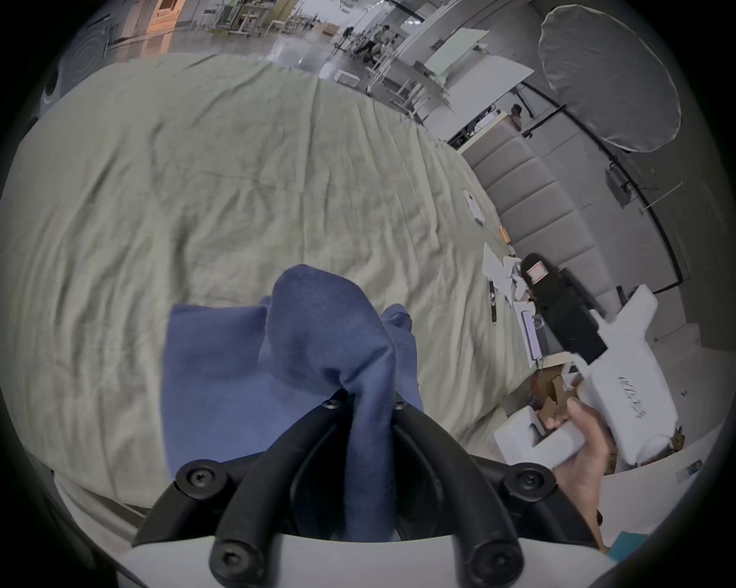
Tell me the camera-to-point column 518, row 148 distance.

72 cm

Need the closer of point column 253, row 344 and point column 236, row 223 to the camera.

point column 253, row 344

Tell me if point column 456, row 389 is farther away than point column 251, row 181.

yes

